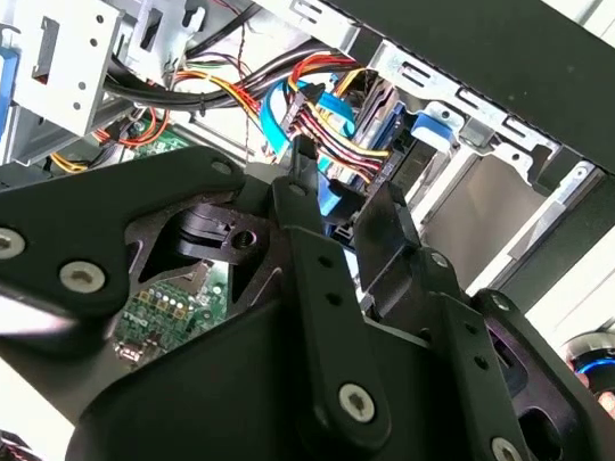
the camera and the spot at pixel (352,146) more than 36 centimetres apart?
no
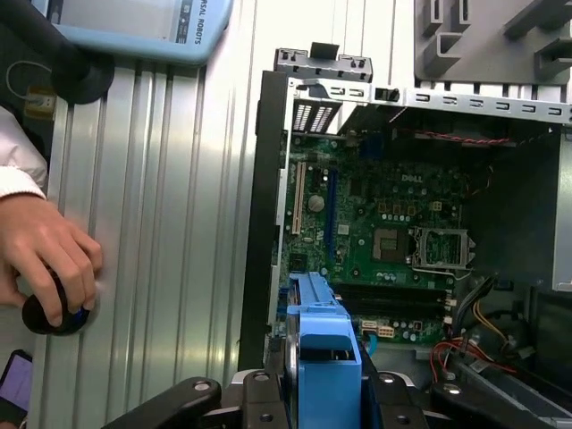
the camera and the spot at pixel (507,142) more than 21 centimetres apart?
yes
